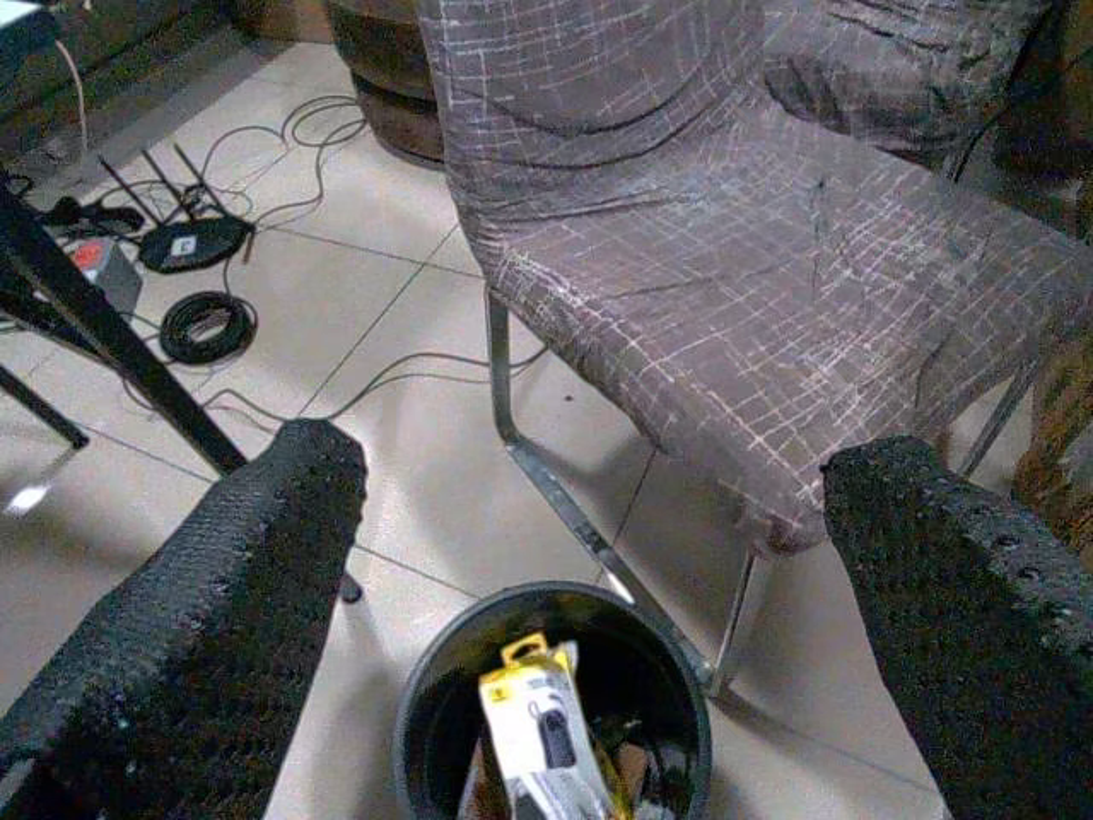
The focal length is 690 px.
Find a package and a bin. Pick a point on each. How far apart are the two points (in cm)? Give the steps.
Package: pixel (535, 732), depth ≈ 63.2 cm
Bin: pixel (426, 704), depth ≈ 58.8 cm
Gap in the image plane ≈ 10.2 cm
Depth gap = 63.2 - 58.8 = 4.4 cm
Total distance = √(gap in the image plane² + depth gap²) = √(10.2² + 4.4²) = 11.1 cm
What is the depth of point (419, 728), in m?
0.58
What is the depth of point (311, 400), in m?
1.09
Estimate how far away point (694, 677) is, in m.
0.55
